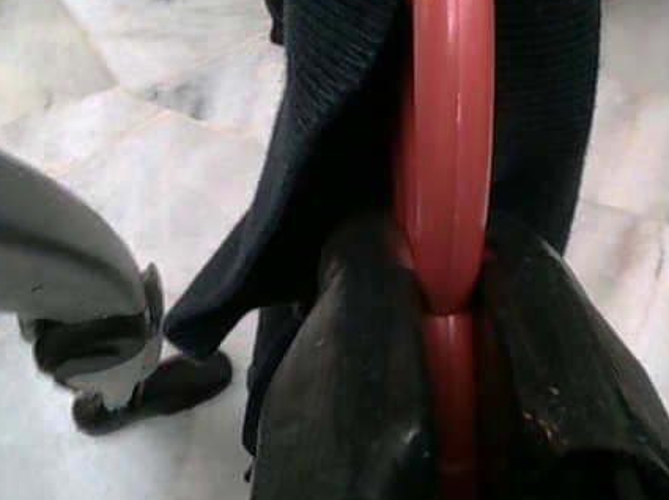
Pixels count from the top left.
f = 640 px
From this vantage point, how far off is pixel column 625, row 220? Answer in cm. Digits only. 95.5
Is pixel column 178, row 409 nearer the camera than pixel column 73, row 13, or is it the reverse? pixel column 178, row 409
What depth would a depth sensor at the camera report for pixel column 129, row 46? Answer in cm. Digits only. 107.2
